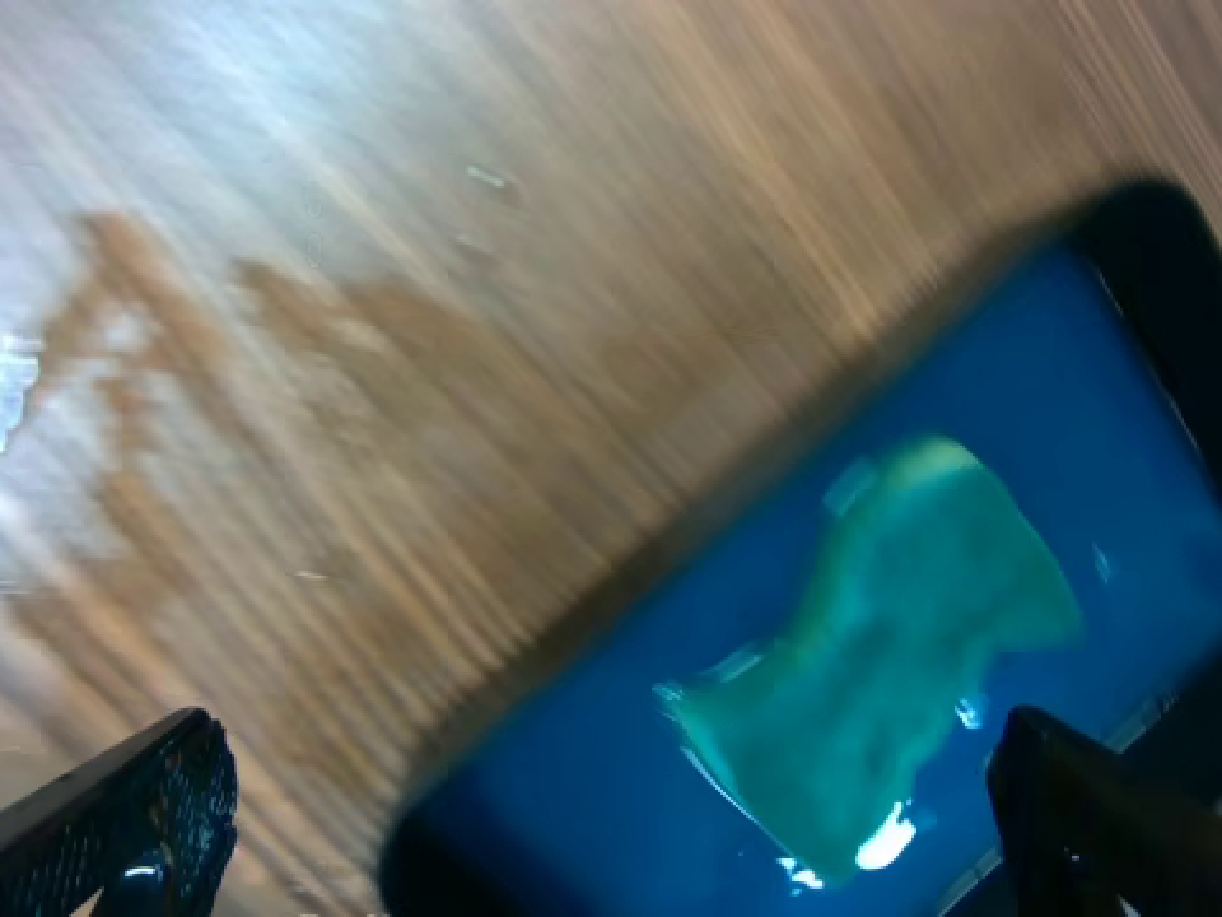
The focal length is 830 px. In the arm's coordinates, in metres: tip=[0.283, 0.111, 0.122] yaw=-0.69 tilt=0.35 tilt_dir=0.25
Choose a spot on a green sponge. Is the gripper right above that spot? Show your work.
Green sponge: at (818, 722)
Spot straight below the gripper: (500, 499)
Gap right in the picture ≈ 0.084 m
Gap up in the picture ≈ -0.060 m
Picture right, in the arm's axes = (cos(yaw), sin(yaw)) = (cos(-0.69), sin(-0.69)) = (0.771, -0.637)
Picture up, in the arm's axes = (-sin(yaw), cos(yaw)) = (0.637, 0.771)
Move = gap right * picture right + gap up * picture up = 0.084 * (0.771, -0.637) + (-0.060) * (0.637, 0.771) = (0.027, -0.100) m
New position = tip + move = (0.283, 0.111) + (0.027, -0.100) = (0.310, 0.011) m
Length of the move = sqrt(0.027^2 + (-0.100)^2) = 0.104 m
Lined up (within 0.02 m)? 0.104 >= 0.02, so no
